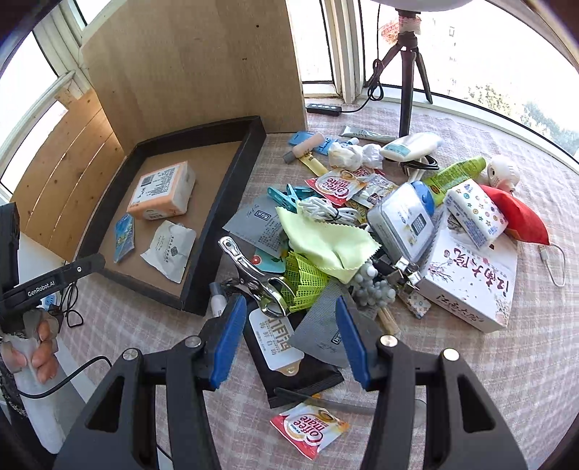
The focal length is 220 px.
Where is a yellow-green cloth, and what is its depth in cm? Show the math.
Pixel: (336, 248)
Edge pixels: (278, 215), (364, 262)
Span in the image = √((364 − 278)² + (262 − 215)²) = 98 px
Physical span ≈ 8.7 cm
Depth = focal length × physical span / span in the image = 220 × 8.7 / 98 = 19.5 cm
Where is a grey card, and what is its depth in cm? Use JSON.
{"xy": [256, 224], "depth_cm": 24.2}
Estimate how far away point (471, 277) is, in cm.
16.7
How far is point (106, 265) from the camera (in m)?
0.331
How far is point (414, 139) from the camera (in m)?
0.252
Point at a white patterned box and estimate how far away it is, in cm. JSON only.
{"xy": [467, 201], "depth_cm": 17.9}
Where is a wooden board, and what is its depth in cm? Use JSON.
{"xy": [173, 82], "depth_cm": 31.1}
